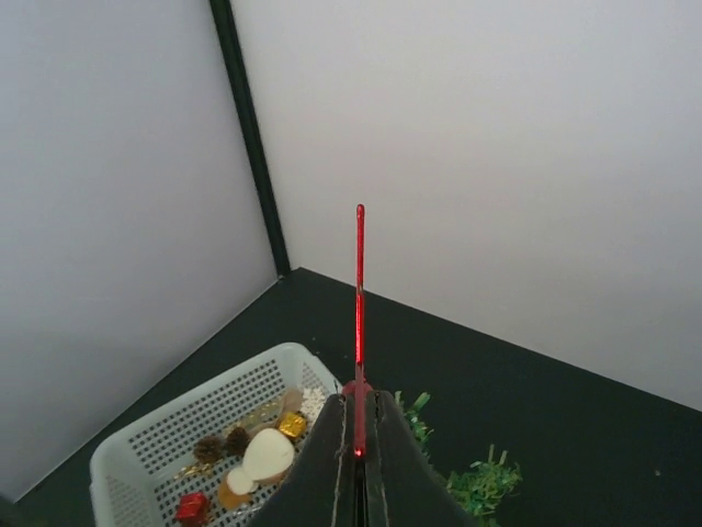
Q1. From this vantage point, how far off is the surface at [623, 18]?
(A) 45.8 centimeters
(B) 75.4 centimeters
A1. A

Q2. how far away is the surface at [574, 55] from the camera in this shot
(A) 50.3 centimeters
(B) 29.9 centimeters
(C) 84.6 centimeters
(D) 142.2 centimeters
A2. A

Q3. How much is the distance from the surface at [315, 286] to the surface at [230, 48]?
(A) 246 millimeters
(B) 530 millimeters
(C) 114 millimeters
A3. B

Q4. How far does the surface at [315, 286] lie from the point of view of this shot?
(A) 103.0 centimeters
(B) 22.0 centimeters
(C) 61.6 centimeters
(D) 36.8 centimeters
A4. A

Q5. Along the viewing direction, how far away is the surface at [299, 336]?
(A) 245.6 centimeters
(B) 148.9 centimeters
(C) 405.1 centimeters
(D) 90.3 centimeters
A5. D

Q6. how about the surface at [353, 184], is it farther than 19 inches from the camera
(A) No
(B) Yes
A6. B

